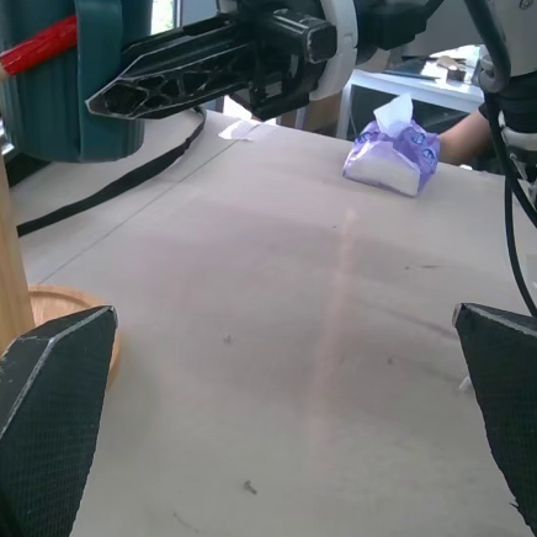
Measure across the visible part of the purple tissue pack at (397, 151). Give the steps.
Physical size ~ 9.9 cm
Edge pixels: (364, 128), (431, 174)
Size in pixels = sqrt((431 - 364)**2 + (174 - 128)**2) = 81 px
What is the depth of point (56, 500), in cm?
6.9
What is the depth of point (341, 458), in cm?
26.2
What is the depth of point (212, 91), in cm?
20.7
